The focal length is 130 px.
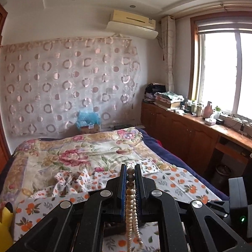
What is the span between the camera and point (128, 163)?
977mm

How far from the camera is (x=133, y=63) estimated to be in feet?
6.668

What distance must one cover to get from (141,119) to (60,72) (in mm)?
1627

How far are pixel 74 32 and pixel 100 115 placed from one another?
146.2 centimetres

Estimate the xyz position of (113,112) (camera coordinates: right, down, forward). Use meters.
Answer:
(-0.206, -0.235, 2.179)

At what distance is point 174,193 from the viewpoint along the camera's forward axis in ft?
1.262

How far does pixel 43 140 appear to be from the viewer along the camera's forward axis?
3.919 ft

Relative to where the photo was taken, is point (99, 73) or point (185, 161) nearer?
point (185, 161)

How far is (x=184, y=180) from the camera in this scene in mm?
443

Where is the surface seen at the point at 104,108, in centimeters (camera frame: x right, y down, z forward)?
(-35.5, -28.4, 211.8)

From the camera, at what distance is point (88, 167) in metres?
0.916

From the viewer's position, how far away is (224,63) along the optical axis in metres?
1.283

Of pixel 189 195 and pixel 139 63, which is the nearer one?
pixel 189 195

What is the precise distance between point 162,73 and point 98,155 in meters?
1.873

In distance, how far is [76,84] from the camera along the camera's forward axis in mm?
1796

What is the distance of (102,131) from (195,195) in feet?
5.830

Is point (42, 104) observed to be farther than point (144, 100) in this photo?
No
